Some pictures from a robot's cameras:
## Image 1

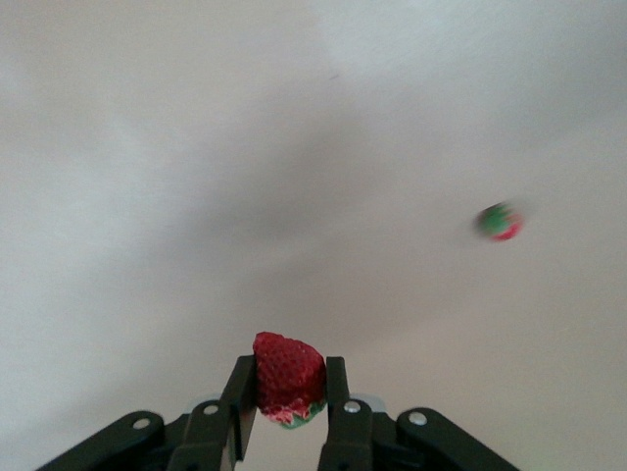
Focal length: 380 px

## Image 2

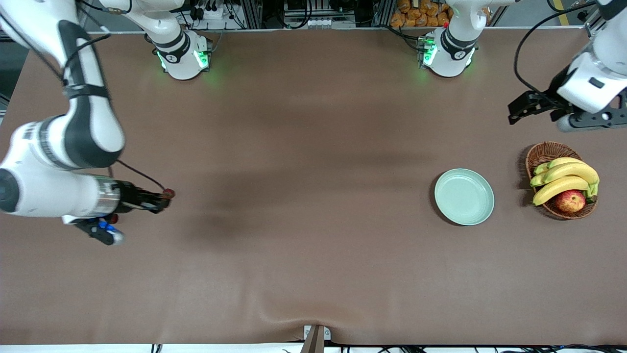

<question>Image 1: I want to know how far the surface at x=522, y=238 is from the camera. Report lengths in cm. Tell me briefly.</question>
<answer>36.4 centimeters or so.</answer>
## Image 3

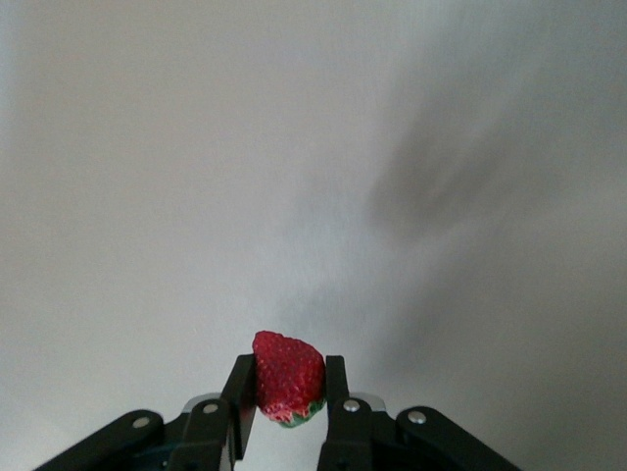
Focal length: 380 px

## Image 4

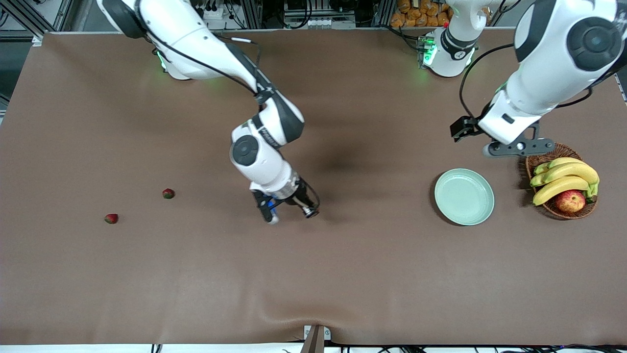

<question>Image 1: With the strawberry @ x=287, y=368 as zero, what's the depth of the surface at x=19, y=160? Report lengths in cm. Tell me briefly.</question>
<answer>It's 23.7 centimeters deeper.</answer>
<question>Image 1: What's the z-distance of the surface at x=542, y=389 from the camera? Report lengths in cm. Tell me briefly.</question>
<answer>I'd say 43.7 centimeters.</answer>
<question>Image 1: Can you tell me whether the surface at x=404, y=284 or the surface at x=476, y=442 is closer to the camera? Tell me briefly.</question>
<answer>It looks like the surface at x=476, y=442 is nearer.</answer>
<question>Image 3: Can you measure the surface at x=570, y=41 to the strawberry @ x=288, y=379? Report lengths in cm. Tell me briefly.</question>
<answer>Looks like 18.1 centimeters.</answer>
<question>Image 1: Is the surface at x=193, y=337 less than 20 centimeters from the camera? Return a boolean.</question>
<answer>false</answer>
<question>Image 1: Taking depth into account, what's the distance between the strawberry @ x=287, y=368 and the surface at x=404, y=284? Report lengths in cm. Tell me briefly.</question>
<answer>27.4 centimeters</answer>
